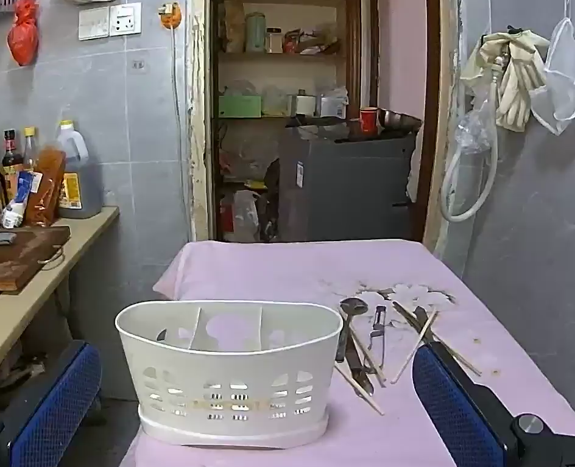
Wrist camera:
Prompt: Tell me the distance between the camera and pixel (362, 343). Give it in cm. Number only.
Response: 47.5

Prompt: I want the one farther from the camera, pixel (532, 253) or pixel (541, 410).
Response: pixel (532, 253)

Prompt: Say the depth of pixel (394, 115). Give it in cm. Number only.
Response: 145.1

